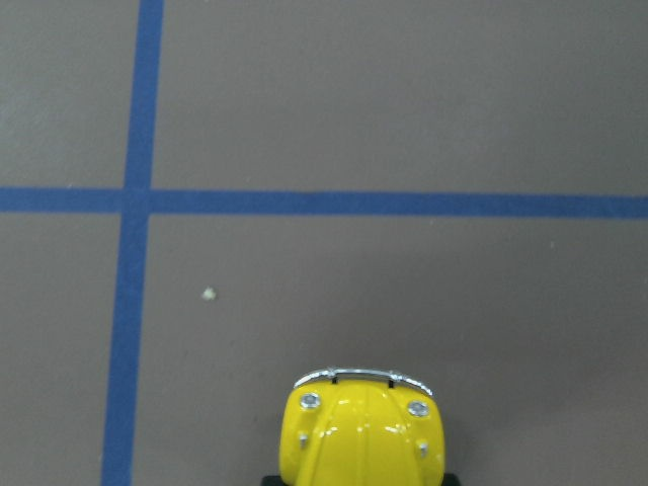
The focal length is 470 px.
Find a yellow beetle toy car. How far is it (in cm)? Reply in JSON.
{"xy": [360, 427], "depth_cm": 12.5}
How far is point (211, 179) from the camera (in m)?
0.186
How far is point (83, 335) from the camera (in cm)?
16.9
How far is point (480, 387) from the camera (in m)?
0.177
